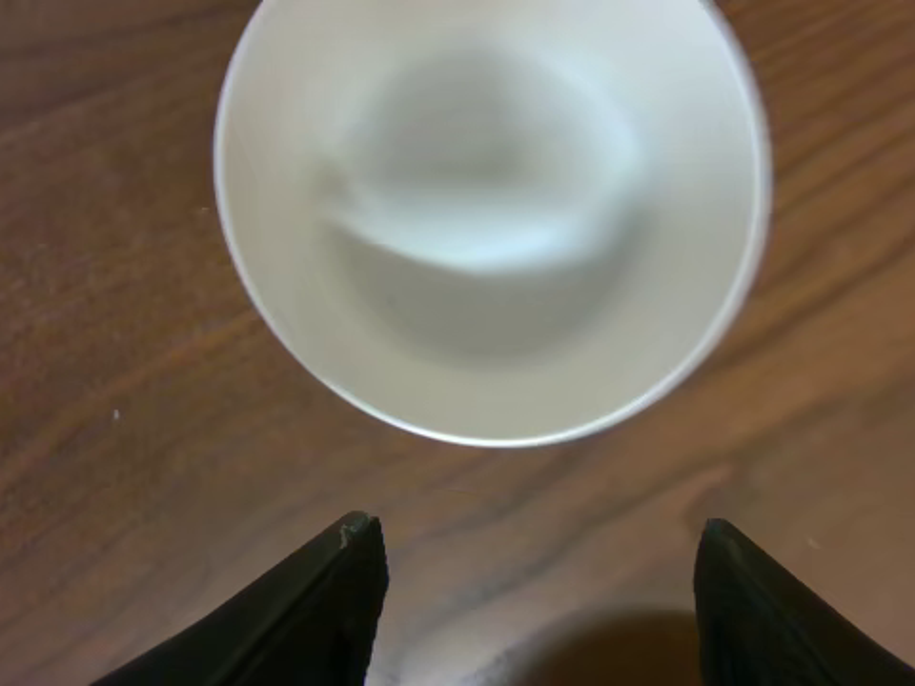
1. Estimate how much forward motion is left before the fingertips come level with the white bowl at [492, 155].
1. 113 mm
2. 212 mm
1.
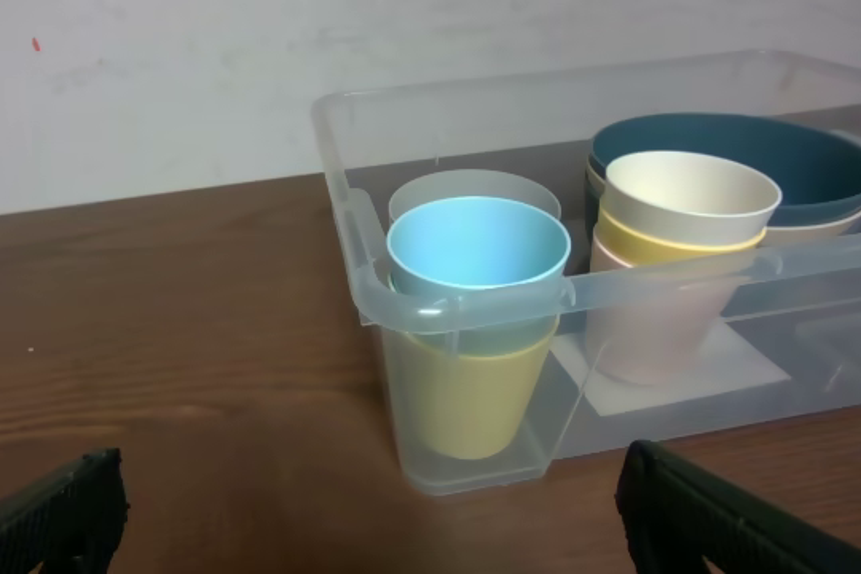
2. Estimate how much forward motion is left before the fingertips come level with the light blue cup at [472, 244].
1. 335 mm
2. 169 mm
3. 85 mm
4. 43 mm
2.
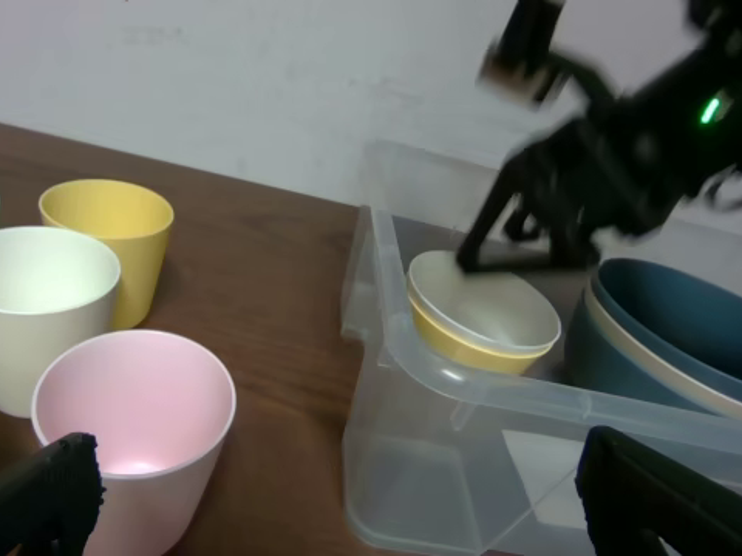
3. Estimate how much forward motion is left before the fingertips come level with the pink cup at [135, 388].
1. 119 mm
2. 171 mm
1.
